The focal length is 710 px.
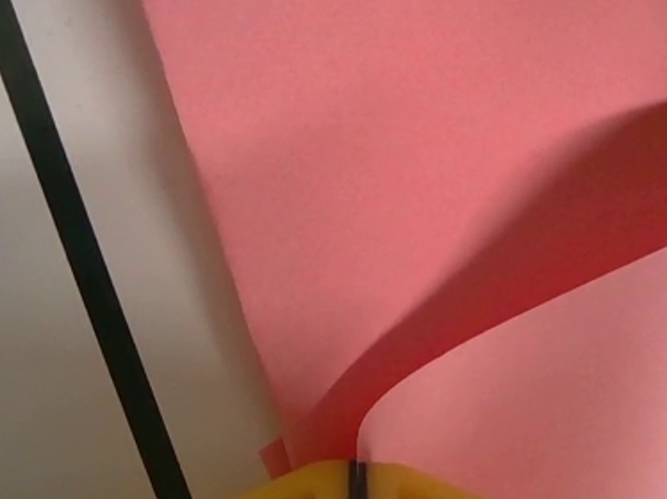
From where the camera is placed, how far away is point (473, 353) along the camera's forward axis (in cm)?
9.9

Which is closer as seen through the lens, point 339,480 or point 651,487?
point 339,480

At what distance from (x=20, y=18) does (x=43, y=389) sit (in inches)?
1.75

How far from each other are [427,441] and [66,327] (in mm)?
49

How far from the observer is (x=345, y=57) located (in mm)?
95

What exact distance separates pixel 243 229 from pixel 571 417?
0.181 feet

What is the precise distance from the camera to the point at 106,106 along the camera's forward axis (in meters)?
0.088

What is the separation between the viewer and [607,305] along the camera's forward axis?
0.347ft

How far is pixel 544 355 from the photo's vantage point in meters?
0.103

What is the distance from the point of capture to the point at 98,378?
0.285 ft

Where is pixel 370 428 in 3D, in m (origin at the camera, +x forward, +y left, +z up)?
(0.094, -0.005, -0.024)

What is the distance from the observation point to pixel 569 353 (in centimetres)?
10.4

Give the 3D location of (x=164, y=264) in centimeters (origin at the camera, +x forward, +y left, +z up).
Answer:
(9.0, 2.1, -0.2)

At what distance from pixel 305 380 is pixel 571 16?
69 mm

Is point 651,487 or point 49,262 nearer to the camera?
point 49,262

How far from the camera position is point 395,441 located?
3.73 inches

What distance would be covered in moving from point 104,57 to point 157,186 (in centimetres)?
1.7

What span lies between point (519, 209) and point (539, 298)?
0.014 m

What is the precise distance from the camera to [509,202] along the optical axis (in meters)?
0.103

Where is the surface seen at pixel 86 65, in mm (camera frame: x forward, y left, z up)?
(87, 30, 23)

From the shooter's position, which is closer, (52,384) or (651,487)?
(52,384)
